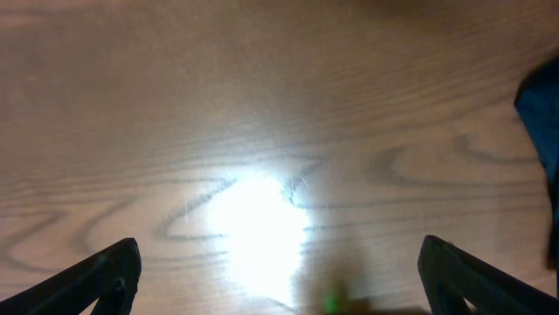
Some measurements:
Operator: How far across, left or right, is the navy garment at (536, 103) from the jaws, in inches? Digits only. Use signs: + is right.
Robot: 8.7
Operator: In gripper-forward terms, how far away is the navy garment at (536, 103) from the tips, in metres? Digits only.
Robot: 0.167
